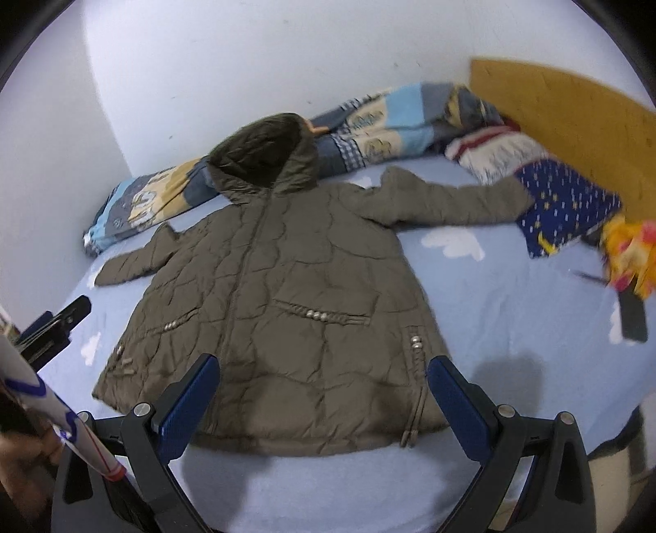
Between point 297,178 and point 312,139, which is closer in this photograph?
point 312,139

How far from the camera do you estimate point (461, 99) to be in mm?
519

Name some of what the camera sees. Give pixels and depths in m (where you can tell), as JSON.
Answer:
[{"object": "striped pillow", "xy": [492, 152], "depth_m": 0.554}, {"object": "navy star-print pillow", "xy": [570, 205]}]

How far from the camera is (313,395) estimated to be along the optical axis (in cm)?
25.6

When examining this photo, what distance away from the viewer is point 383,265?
372 millimetres

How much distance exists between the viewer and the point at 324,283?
1.205 feet

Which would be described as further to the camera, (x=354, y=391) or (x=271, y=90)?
(x=271, y=90)

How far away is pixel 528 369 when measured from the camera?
233 mm

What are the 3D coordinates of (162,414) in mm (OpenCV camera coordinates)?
(-54, 45, 63)

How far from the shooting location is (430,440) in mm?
218

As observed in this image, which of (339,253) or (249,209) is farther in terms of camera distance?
(249,209)

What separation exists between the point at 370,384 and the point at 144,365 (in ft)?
1.155

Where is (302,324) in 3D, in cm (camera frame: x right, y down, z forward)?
(-2.8, 5.4, 32.5)

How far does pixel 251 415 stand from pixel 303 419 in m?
0.061

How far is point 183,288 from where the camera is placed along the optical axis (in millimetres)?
426

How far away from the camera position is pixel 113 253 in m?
0.750

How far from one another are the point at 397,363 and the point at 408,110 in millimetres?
737

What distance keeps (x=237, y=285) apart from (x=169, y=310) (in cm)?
14.4
